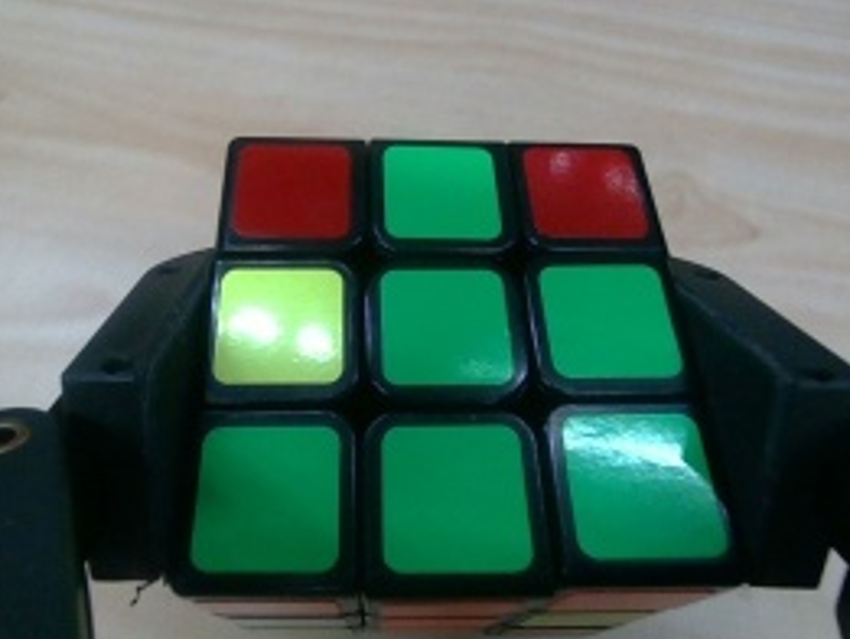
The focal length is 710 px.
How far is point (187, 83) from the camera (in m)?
0.23
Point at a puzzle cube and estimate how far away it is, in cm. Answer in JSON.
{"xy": [447, 370], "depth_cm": 8.1}
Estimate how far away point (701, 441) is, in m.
0.08
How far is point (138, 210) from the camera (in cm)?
20.0
